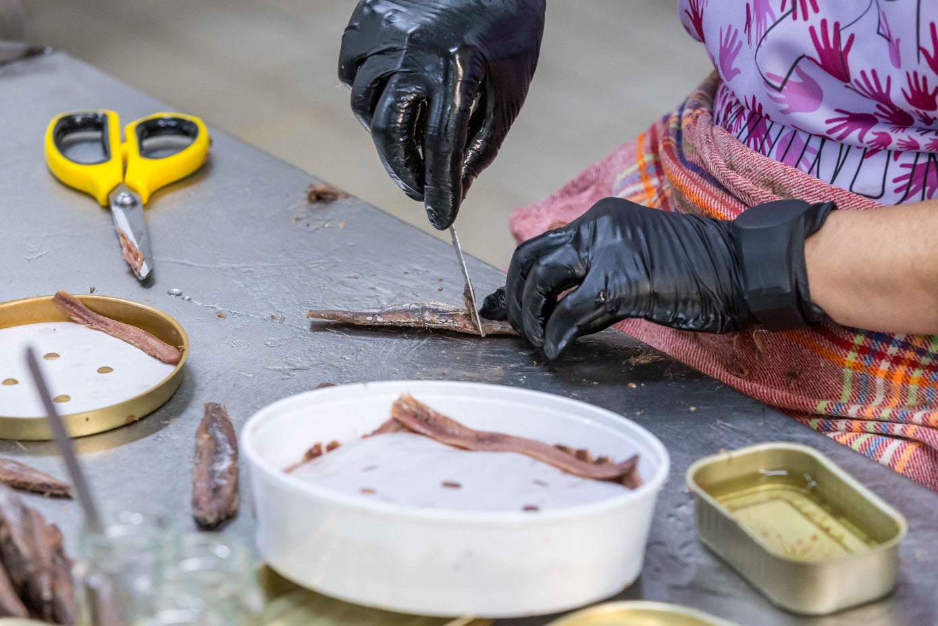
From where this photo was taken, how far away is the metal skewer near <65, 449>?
~553 mm

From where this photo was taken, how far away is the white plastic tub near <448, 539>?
~569 mm

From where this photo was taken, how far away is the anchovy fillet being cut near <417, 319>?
~821 mm

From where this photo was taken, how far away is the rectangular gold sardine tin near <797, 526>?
~642 mm

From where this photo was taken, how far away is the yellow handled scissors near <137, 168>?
~962 mm

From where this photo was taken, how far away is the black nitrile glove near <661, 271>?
~770 mm

